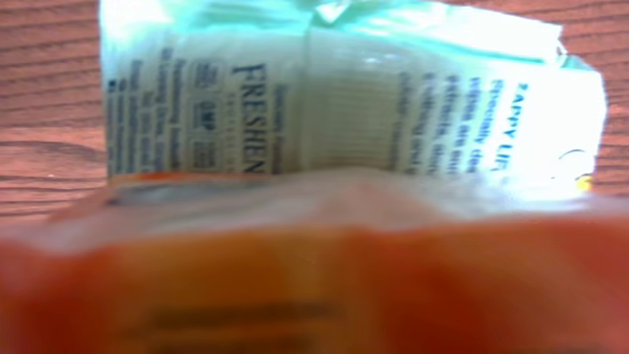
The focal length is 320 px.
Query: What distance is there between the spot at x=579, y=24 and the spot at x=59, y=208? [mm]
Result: My estimate is 283 mm.
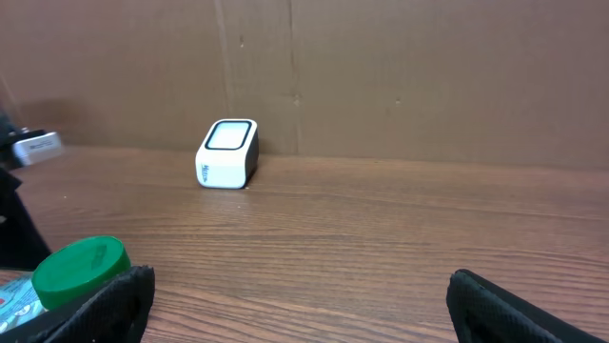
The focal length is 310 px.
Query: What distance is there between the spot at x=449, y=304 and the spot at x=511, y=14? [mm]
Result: My estimate is 542 mm.
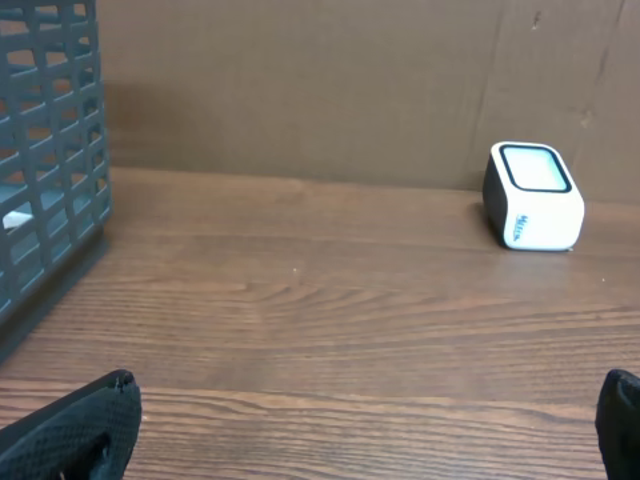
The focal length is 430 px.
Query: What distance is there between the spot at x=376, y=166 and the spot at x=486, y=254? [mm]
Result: My estimate is 218 mm.
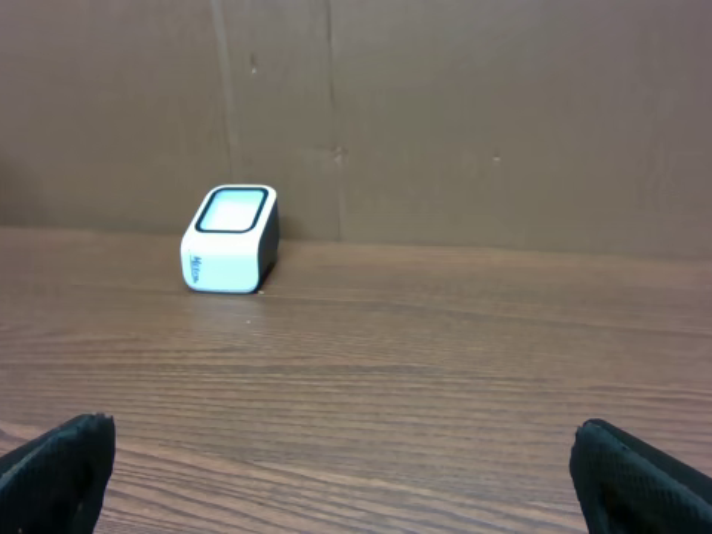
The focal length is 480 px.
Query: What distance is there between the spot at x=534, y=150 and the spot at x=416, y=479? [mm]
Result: My estimate is 403 mm.
